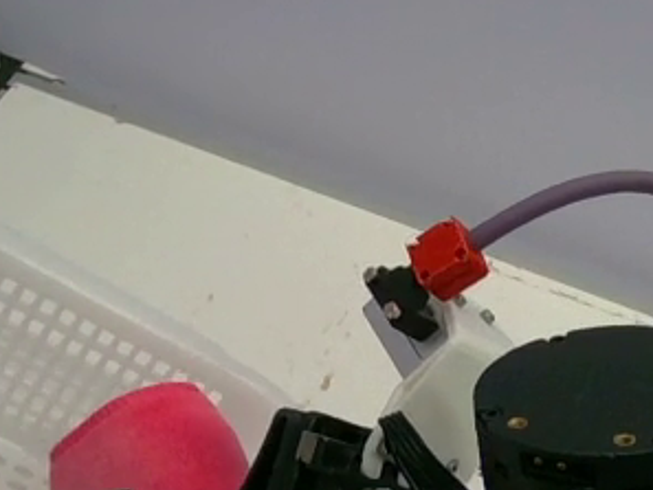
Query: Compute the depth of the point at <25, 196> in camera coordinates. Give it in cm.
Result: 62.3 cm.
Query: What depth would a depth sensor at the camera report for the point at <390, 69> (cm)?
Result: 69.1 cm.
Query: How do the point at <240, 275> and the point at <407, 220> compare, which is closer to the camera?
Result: The point at <240, 275>.
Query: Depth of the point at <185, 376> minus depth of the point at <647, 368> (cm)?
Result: 25.2 cm.
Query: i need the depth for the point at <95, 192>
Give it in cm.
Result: 64.9 cm.
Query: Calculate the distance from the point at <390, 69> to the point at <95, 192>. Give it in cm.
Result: 24.6 cm.
